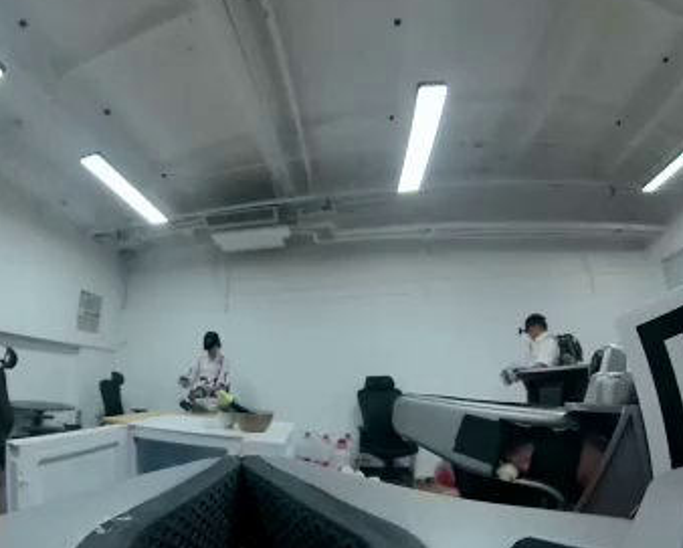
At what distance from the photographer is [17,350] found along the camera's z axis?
1991mm

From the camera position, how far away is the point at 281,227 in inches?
142.99

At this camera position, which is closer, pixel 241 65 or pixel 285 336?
pixel 241 65

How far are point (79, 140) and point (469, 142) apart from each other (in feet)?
13.910

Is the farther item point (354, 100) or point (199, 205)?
point (199, 205)

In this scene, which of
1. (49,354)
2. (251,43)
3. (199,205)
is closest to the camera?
(251,43)

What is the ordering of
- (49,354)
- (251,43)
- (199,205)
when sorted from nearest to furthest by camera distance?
(251,43)
(49,354)
(199,205)

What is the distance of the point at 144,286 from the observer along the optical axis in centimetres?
401.6

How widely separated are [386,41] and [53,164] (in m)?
3.517

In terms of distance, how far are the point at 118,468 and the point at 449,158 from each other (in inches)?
170.36

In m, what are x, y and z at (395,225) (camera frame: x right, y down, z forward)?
(0.634, -0.567, 3.759)

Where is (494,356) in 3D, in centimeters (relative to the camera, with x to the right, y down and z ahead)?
(191.7, 96.0, 378.0)

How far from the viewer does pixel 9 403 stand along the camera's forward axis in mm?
1214

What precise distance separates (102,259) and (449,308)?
4851mm

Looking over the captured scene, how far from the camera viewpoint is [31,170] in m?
2.031

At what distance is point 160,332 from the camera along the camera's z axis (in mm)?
3788

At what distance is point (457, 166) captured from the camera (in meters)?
4.071

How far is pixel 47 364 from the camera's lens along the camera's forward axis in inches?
93.89

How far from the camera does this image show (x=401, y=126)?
10.861 feet

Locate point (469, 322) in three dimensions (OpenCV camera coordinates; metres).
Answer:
(1.612, 0.569, 3.913)

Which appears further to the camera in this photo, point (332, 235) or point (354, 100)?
point (332, 235)

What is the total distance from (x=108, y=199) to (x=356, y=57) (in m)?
3.242

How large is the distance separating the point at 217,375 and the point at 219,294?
1443 millimetres
